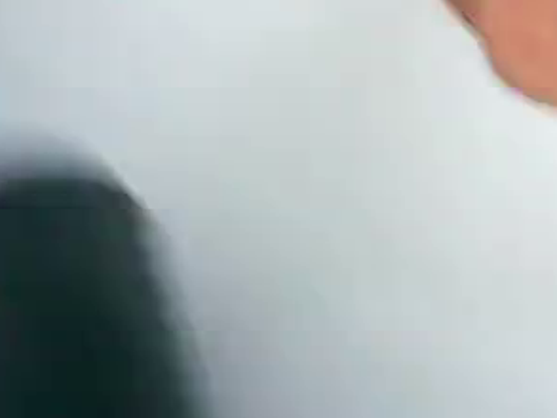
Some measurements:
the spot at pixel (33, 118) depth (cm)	15.7
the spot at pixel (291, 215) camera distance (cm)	16.7
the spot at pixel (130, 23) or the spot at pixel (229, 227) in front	spot at pixel (130, 23)
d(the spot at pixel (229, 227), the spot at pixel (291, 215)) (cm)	1.2
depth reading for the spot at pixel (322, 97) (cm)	15.1
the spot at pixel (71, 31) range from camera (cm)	14.6
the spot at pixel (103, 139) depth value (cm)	15.9
